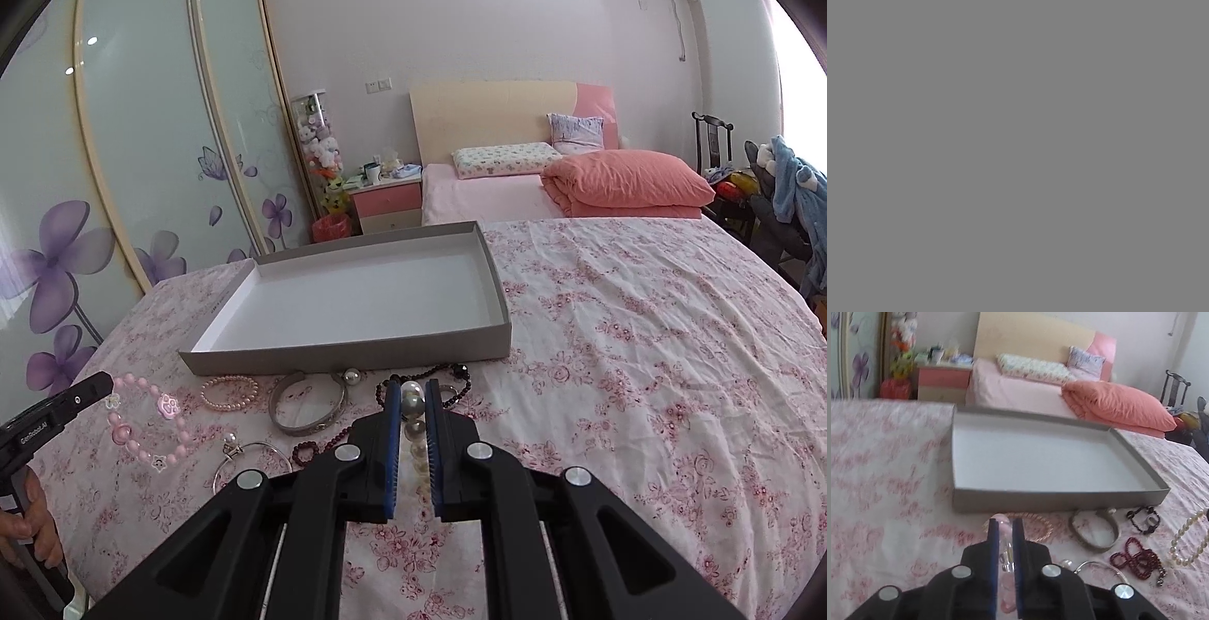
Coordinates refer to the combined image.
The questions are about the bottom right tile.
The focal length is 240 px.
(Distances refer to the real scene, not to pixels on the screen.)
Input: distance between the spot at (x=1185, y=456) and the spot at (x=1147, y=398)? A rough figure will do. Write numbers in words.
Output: Ninety-nine centimetres.
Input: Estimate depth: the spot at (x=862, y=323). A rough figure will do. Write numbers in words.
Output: One hundred seventeen centimetres.
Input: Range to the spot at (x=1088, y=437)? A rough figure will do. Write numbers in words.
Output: Forty-seven centimetres.
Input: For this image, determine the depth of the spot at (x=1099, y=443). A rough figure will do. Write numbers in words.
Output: Forty-six centimetres.
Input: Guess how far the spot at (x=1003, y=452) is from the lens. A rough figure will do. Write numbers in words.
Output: Thirty-five centimetres.
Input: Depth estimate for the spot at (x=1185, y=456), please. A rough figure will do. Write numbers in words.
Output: Fifty-eight centimetres.
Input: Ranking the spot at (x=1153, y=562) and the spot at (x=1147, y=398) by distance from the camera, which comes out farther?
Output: The spot at (x=1147, y=398).
